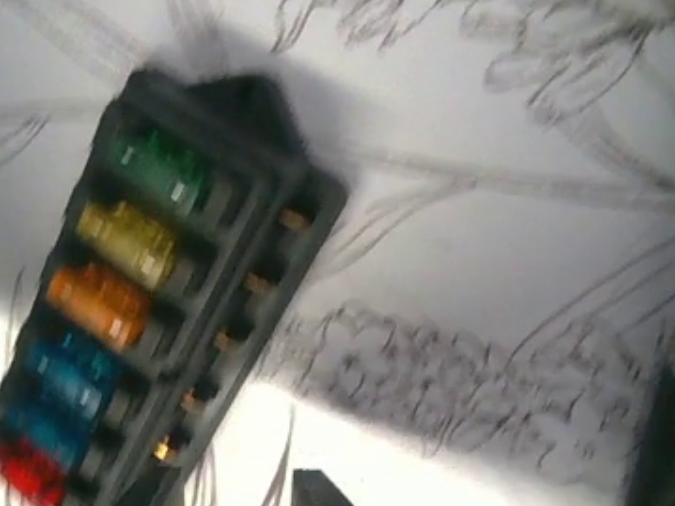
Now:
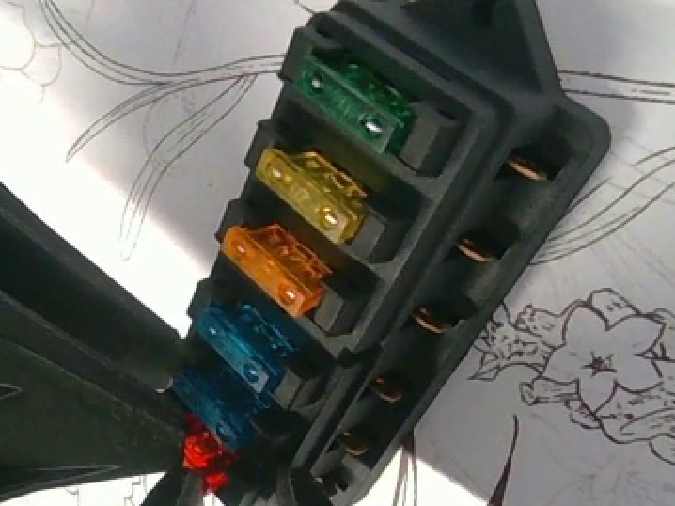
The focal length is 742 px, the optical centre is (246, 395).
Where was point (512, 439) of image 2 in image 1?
[290, 424]
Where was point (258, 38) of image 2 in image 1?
[47, 89]
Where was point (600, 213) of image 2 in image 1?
[344, 248]
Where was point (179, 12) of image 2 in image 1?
out of view
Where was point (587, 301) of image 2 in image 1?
[338, 313]
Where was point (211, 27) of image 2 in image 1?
out of view
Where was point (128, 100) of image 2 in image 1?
out of view
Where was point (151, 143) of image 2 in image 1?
out of view
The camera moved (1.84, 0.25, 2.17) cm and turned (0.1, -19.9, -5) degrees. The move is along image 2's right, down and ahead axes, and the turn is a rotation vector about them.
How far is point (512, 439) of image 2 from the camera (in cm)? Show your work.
Same point in image 1: (290, 424)
Lens distortion: small
With the camera's turn undone = (290, 424) rotated by (-0.1, 19.9, 5) degrees = (562, 444)
Parallax in x = 562 - 512 = 50 px
Pixels from centre = 562 - 246 = 316 px
Depth = (focal length · move right - pixels from centre · move ahead) / parallax = (742 · 1.84 - 316 · 2.17) / 50 = (1365.28 - 685.72) / 50 = 679.56 / 50 = 13.6 cm
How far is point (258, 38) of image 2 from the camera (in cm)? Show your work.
Same point in image 1: (47, 89)
Lens distortion: small
With the camera's turn undone = (47, 89) rotated by (-0.1, 19.9, 5) degrees = (336, 93)
Parallax in x = 336 - 258 = 78 px
Pixels from centre = 336 - 246 = 90 px
Depth = (focal length · move right - pixels from centre · move ahead) / parallax = (742 · 1.84 - 90 · 2.17) / 78 = (1365.28 - 195.3) / 78 = 1169.98 / 78 = 15.0 cm
